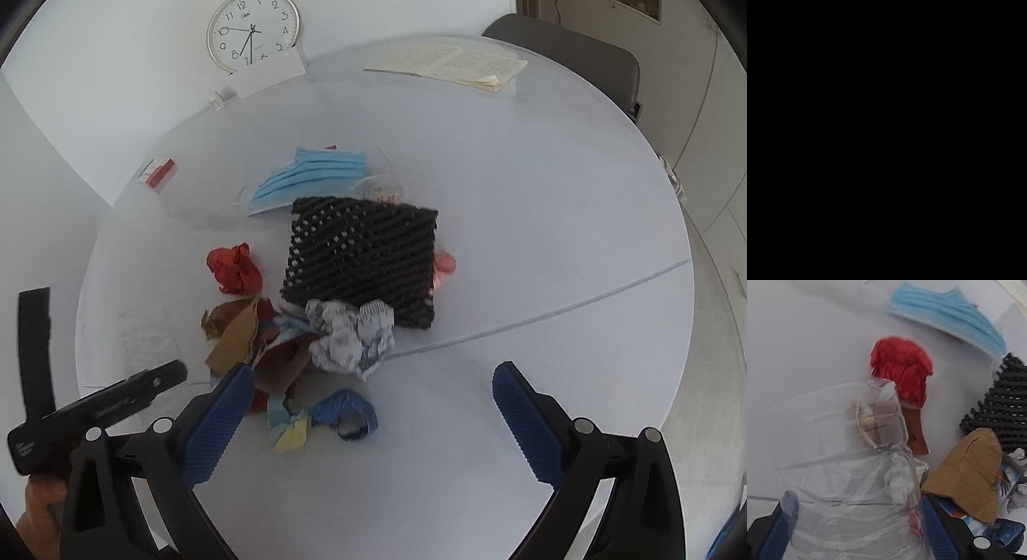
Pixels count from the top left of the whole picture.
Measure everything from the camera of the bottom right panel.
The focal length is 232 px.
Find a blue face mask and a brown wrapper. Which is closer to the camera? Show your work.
Blue face mask: at (941, 310), depth ≈ 23.7 cm
Brown wrapper: at (914, 430), depth ≈ 19.4 cm
Comparison: 19.4 < 23.7
Closer: brown wrapper
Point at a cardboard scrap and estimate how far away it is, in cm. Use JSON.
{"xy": [967, 475], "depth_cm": 13.9}
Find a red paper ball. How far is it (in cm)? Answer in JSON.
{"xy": [903, 370], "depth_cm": 18.8}
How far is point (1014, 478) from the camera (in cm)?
17.0
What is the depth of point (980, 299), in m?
0.322
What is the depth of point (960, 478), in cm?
13.7
